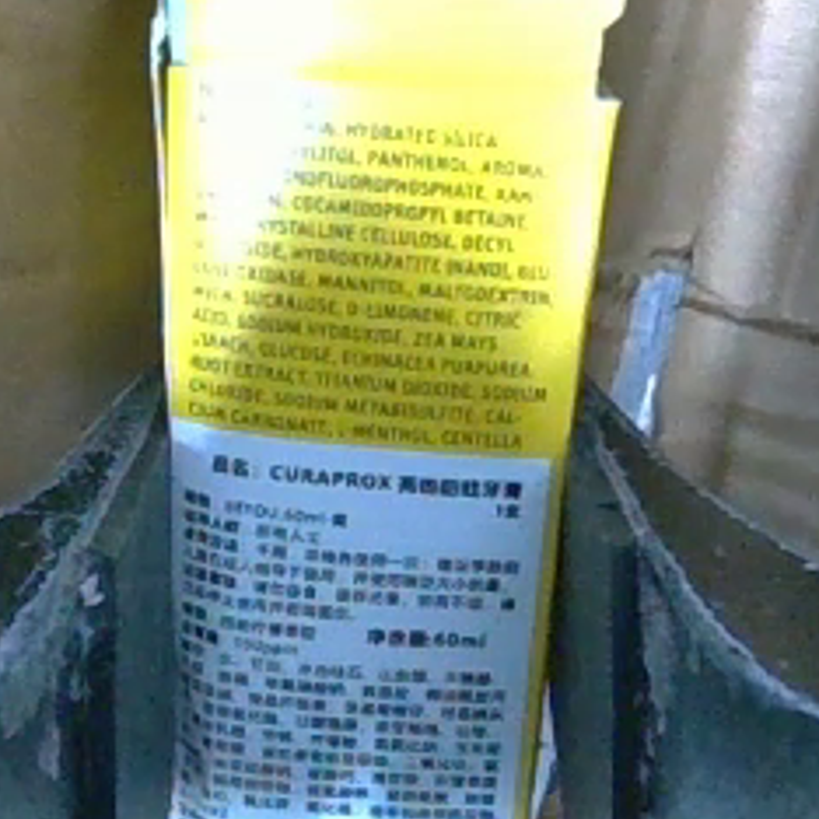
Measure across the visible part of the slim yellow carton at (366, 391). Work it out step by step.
Actual size ≈ 3.4 cm
Edges: (169, 373), (573, 410)
Size in the image = sqrt((573 - 169)^2 + (410 - 373)^2) = 406 px
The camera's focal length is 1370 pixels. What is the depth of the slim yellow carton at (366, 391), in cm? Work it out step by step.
Distance = focal length * actual size / size in the image = 1370 * 3.4 / 406 = 11.5 cm
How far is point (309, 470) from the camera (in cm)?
11.7
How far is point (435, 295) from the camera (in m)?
0.11
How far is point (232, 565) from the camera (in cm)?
11.9
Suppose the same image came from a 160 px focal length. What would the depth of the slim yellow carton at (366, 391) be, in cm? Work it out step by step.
Distance = focal length * actual size / size in the image = 160 * 3.4 / 406 = 1.3 cm
